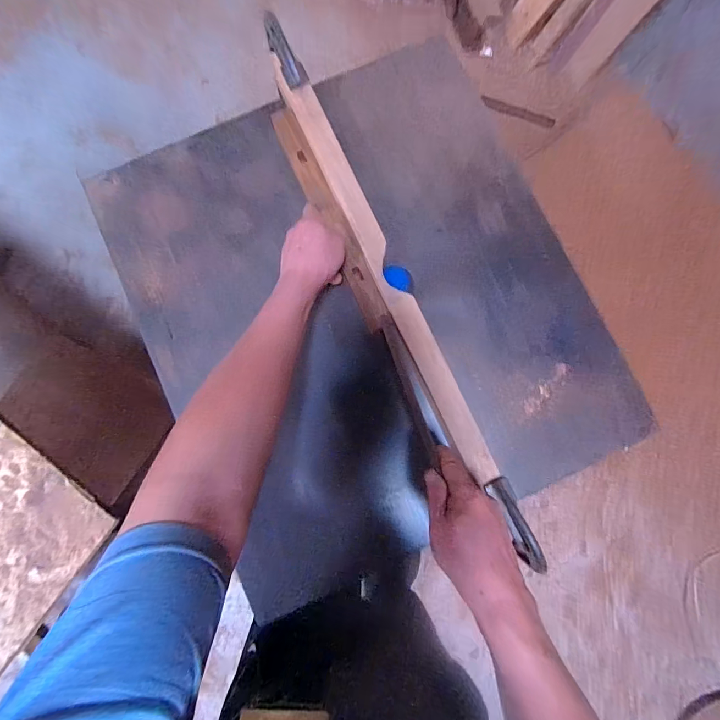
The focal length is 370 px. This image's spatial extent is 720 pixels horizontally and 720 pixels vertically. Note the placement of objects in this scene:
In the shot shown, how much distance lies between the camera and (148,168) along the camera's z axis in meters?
0.526

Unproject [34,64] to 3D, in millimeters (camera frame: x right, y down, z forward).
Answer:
(-1240, -1126, 1405)

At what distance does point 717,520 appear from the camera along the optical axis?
1213 mm

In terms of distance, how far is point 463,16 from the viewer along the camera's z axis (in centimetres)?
135.3

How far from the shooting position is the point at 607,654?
116.9 centimetres

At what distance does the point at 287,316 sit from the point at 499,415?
11.88 inches

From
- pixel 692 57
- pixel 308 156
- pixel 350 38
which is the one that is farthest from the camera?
pixel 350 38

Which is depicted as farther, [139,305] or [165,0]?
[165,0]

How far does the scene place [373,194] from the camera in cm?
50.6

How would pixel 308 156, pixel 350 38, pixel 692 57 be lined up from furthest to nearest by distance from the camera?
pixel 350 38 → pixel 692 57 → pixel 308 156

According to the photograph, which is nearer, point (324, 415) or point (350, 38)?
point (324, 415)

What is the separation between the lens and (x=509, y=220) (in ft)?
1.683

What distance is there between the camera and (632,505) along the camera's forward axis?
47.83 inches

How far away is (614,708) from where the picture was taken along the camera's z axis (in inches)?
44.62

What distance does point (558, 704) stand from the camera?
0.272 m

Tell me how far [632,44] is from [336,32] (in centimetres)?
98.0

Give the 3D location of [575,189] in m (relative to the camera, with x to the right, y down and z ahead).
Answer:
(0.863, -0.681, 1.474)

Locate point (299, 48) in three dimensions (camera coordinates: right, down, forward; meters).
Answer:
(-0.214, -1.097, 1.298)

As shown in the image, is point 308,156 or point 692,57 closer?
point 308,156

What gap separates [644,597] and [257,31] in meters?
2.372

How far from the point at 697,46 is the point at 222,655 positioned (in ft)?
5.926

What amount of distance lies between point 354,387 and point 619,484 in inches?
46.88

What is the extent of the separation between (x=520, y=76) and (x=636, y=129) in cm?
45.4
